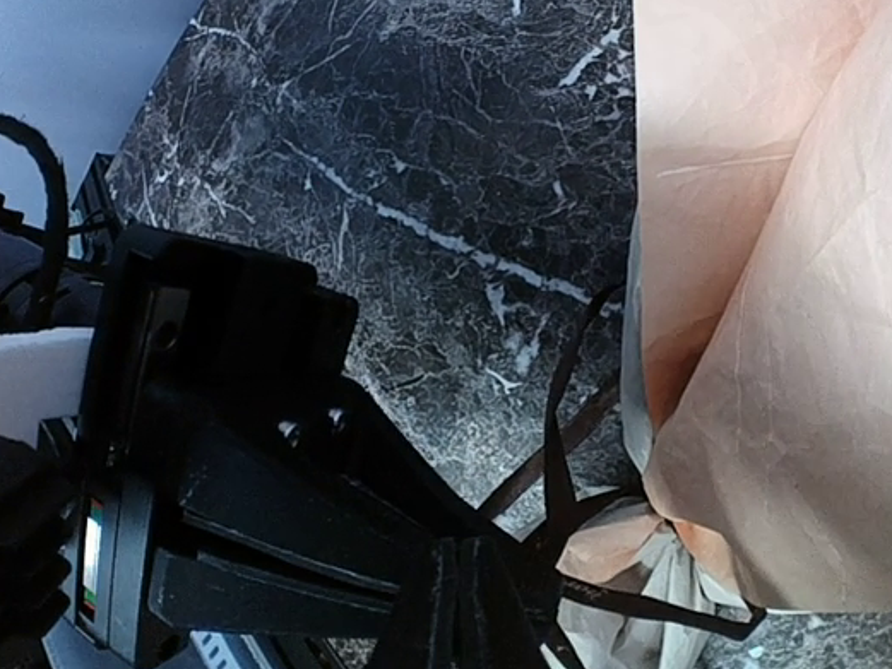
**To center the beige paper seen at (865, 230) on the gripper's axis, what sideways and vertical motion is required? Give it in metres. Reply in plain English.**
Aligning the claw with the beige paper seen at (865, 230) in the gripper frame takes 0.066 metres right and 0.058 metres up.

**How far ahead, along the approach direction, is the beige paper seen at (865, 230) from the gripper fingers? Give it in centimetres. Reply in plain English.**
The along-axis distance from the fingertips to the beige paper seen at (865, 230) works out to 1.2 centimetres.

